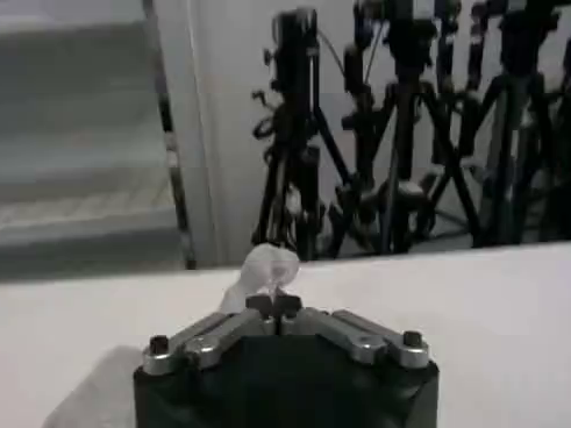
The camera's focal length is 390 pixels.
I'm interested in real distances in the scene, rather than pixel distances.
[request] How far is point (54,79) to point (43,290)? A rough figure will do.
[reply] 814 mm
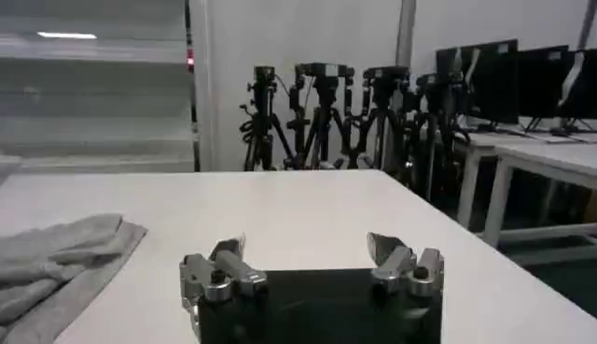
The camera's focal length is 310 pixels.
[request] How far is point (150,32) to point (453,164)? A rough figure will do.
[reply] 1399 mm
